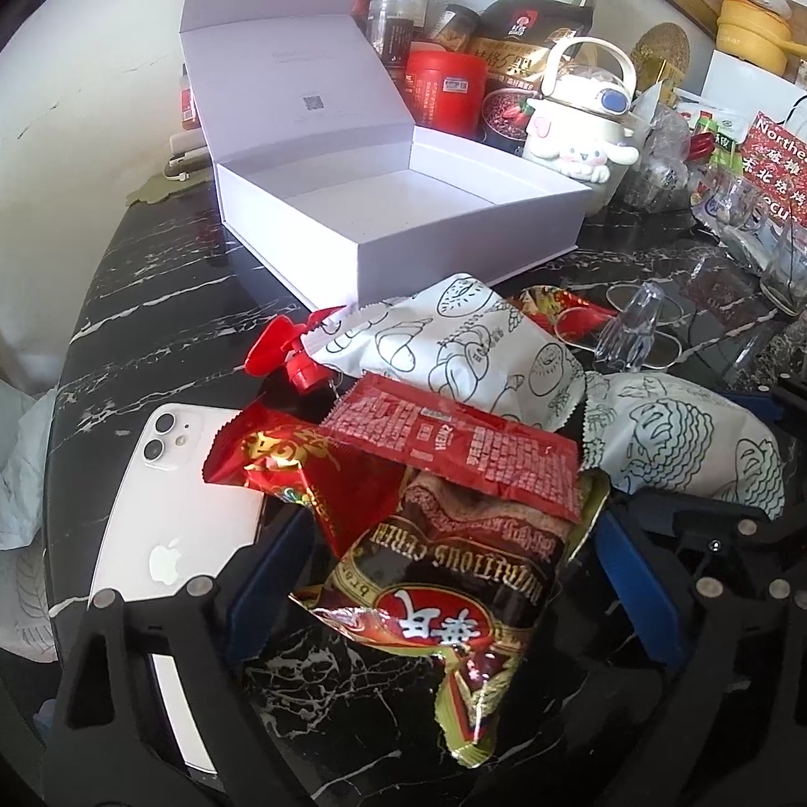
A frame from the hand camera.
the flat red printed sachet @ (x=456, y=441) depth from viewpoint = 10.5 centimeters
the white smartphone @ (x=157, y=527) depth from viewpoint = 10.5 centimeters
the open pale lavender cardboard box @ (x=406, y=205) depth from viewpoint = 30.3 centimeters
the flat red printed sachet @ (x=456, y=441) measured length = 7.4 centimeters
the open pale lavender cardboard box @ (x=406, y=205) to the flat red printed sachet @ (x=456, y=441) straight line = 27.2 centimeters
